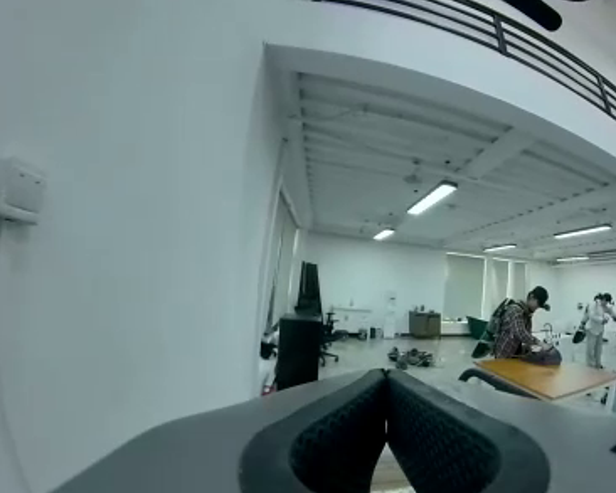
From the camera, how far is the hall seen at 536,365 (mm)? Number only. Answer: 1639
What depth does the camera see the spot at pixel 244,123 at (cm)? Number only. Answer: 129.3
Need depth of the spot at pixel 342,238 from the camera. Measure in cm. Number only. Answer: 639.9
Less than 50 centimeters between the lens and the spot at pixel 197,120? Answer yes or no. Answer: No
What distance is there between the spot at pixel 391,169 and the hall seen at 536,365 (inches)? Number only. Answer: 108.1
